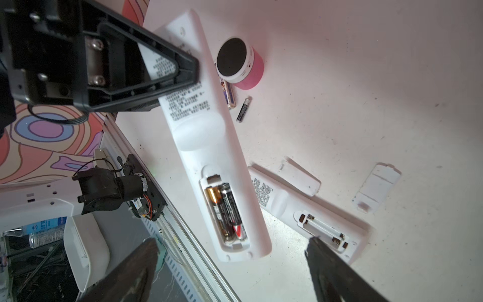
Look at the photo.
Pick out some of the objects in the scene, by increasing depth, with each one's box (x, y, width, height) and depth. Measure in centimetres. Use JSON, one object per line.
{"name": "AA battery", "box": [220, 183, 26, 57], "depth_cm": 12.9}
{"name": "AA battery", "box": [206, 187, 28, 54], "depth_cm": 13.4}
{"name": "pink round container", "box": [216, 37, 48, 53], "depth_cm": 24.9}
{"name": "white plastic bin", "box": [64, 213, 46, 79], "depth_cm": 55.6}

